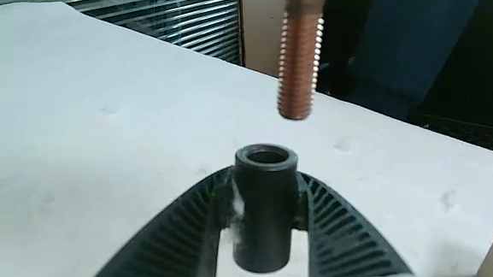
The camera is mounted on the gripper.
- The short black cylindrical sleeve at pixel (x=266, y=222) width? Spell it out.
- Two centimetres.
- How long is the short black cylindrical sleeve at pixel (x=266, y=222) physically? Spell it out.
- Four centimetres.
